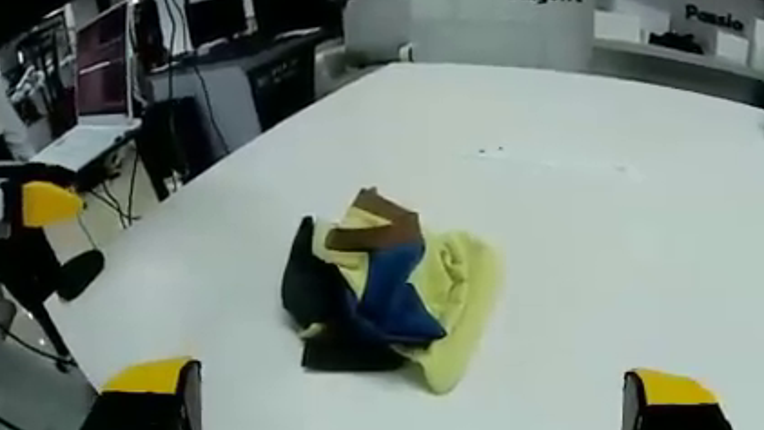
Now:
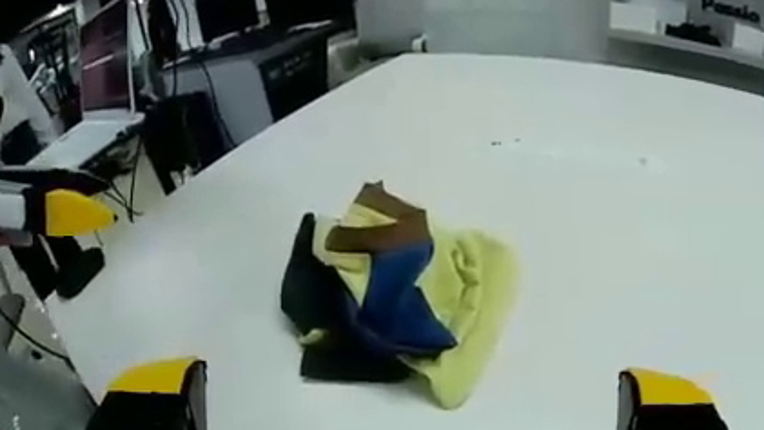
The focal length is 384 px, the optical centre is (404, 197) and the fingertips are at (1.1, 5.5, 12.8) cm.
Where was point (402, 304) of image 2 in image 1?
[396, 298]
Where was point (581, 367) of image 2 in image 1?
[570, 360]
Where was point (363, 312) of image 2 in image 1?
[362, 305]
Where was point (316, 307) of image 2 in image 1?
[317, 303]
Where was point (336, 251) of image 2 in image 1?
[336, 250]
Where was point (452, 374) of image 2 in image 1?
[442, 362]
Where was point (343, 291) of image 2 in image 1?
[343, 286]
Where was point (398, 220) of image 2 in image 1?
[392, 222]
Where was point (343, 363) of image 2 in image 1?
[341, 354]
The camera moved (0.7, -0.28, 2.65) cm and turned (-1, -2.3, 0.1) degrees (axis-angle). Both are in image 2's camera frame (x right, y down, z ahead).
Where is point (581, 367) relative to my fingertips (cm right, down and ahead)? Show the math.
Same point in image 1: (570, 360)
Lens distortion: too large to triangulate
Estimated depth ≈ 25.3 cm
Right of the camera ≈ 13.7 cm
Down from the camera ≈ 13.2 cm
Offset = (right, down, depth) − fingertips = (13.7, 13.2, 25.3) − (1.1, 5.5, 12.8) = (12.6, 7.7, 12.5) cm
Would closing now pinch that exact spot? no
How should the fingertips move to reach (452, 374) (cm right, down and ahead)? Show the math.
Same point in image 1: (442, 362)
Lens distortion: too large to triangulate
Estimated depth ≈ 25.6 cm
Right of the camera ≈ 3.5 cm
Down from the camera ≈ 12.9 cm
Offset = (right, down, depth) − fingertips = (3.5, 12.9, 25.6) − (1.1, 5.5, 12.8) = (2.4, 7.4, 12.8) cm
Would closing now pinch that exact spot? no
